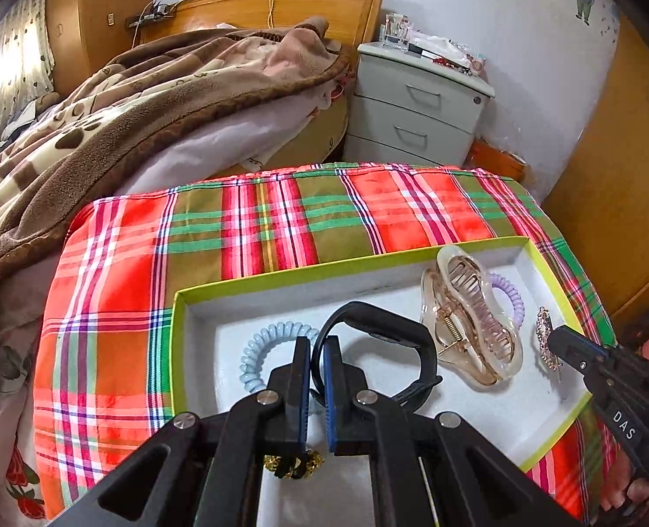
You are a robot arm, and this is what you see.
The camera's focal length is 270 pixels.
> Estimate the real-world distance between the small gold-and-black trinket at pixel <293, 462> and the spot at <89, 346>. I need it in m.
0.149
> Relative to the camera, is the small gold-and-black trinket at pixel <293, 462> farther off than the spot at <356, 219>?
No.
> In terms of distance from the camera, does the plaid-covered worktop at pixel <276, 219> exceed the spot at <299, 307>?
Yes.
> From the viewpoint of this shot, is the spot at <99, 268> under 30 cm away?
Yes.
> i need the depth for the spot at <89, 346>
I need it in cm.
12.1
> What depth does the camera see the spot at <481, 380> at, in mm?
132
